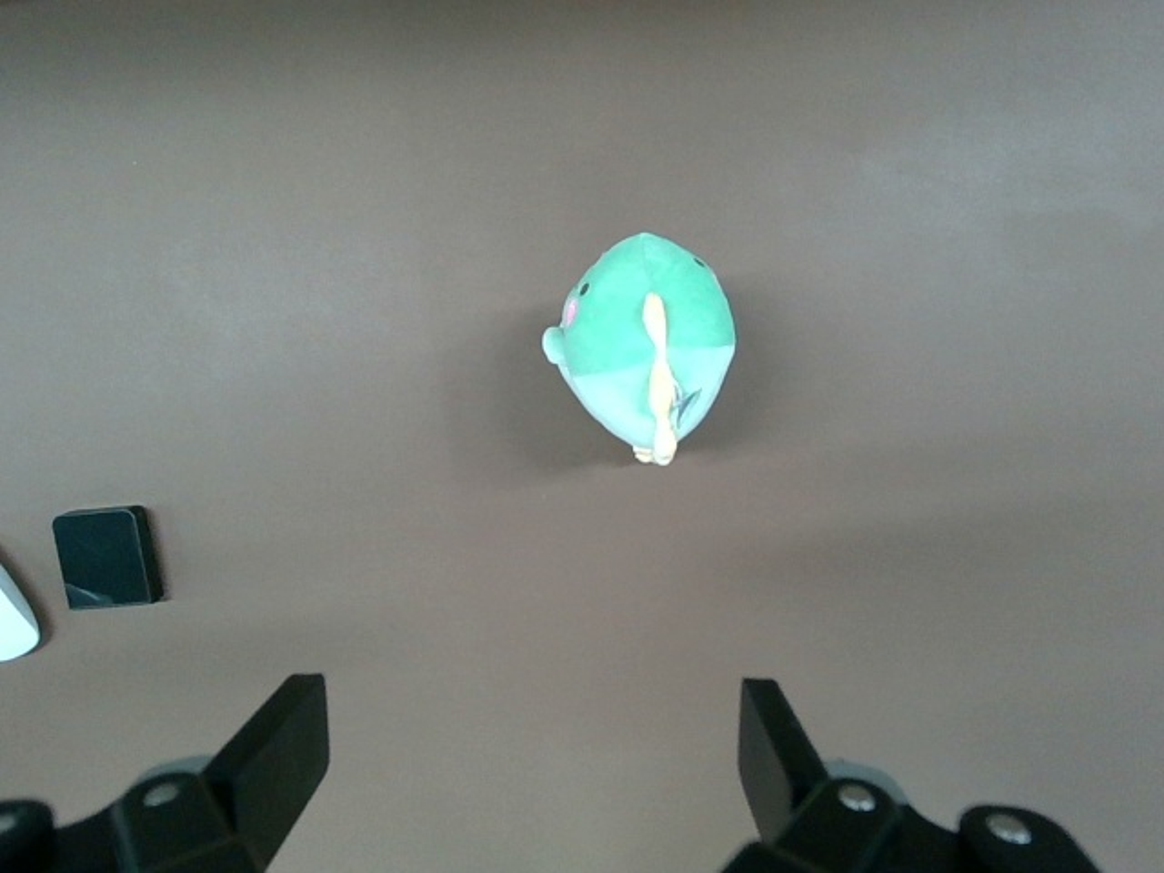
- right or left: where does the white mouse have to go to get to the plush dinosaur?
- Right.
- In terms of width, is the plush dinosaur larger than 0.3 m?
- No.
- If someone slid the plush dinosaur over to the white mouse, would it travel up or down in the frame?
- Down.
- Against the white mouse, is the plush dinosaur farther from or nearer to the camera? Reply farther or closer.
- Closer.
